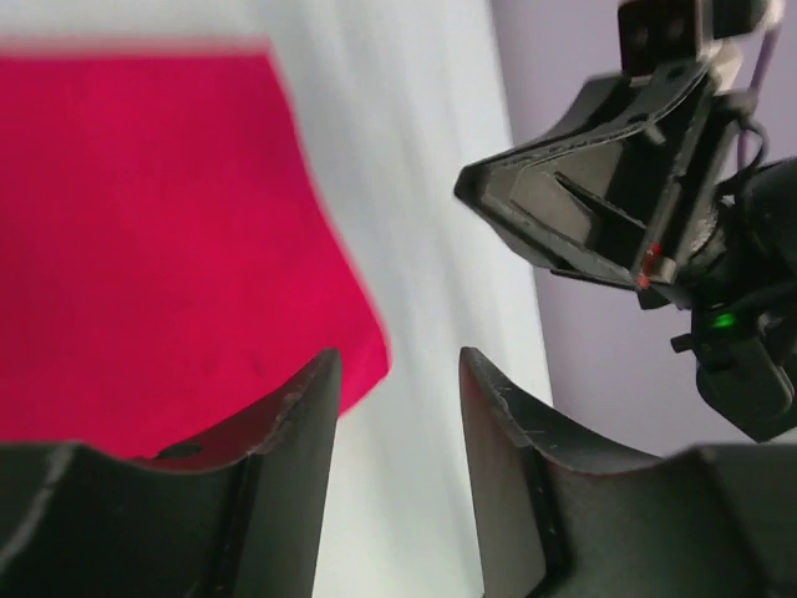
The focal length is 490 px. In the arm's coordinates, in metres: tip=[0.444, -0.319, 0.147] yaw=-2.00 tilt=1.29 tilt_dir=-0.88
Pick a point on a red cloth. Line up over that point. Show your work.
Red cloth: pixel (176, 274)
Where the gripper would land: (169, 359)
Offset right in the image ~ -0.001 m
Offset up in the image ~ 0.038 m
Image right, in the arm's axes = (cos(yaw), sin(yaw)) = (cos(-2.00), sin(-2.00)) = (-0.416, -0.909)
Image up, in the arm's axes = (-sin(yaw), cos(yaw)) = (0.909, -0.416)
Move = offset right * image right + offset up * image up = -0.001 * (-0.416, -0.909) + 0.038 * (0.909, -0.416) = (0.035, -0.015) m
Goal = tip + move = (0.444, -0.319) + (0.035, -0.015) = (0.479, -0.334) m
Distance to move = sqrt(0.035**2 + (-0.015)**2) = 0.038 m
Lined up before moving (within 0.02 m)? 0.038 >= 0.02, so no
